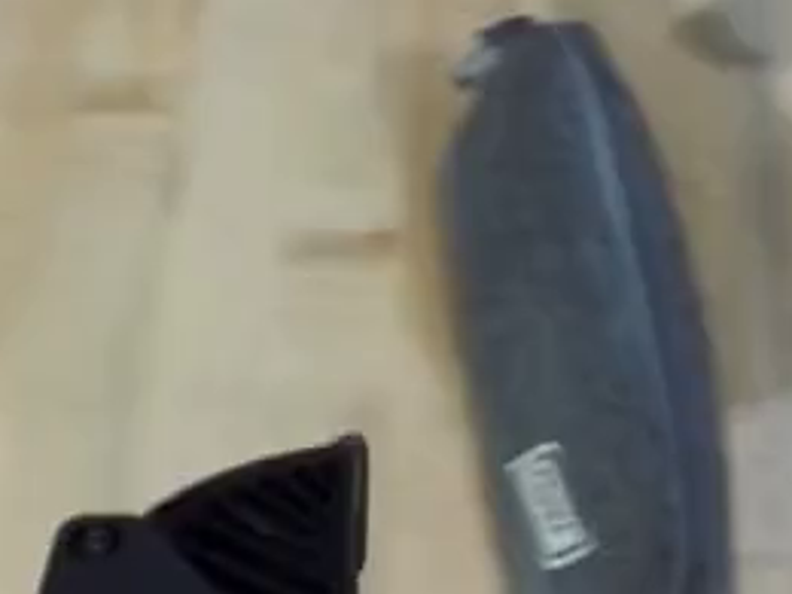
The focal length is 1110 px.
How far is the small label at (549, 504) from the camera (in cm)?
35.7
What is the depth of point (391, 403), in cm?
41.4
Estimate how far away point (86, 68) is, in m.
0.464
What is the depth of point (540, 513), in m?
0.355
